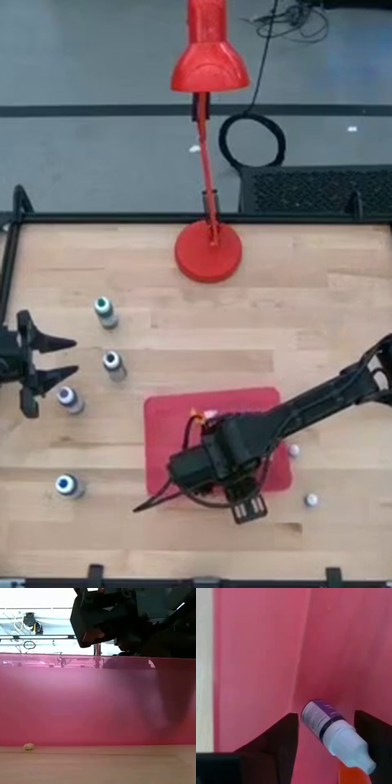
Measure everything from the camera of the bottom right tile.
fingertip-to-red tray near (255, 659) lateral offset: left by 4.2 centimetres
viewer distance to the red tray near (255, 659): 10.3 centimetres
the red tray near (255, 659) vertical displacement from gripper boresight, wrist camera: up by 3.5 centimetres
